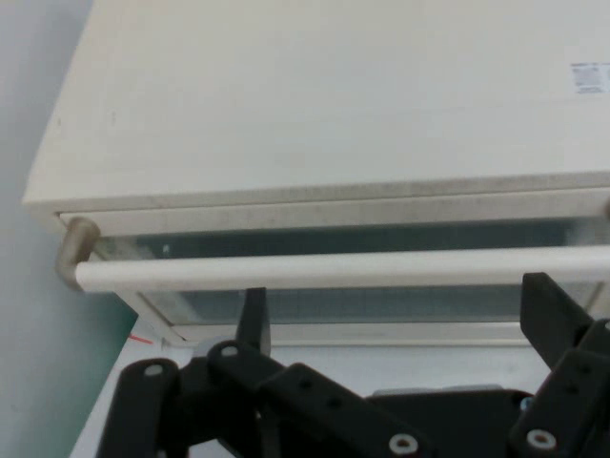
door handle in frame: Yep.
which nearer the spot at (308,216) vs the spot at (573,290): The spot at (308,216).
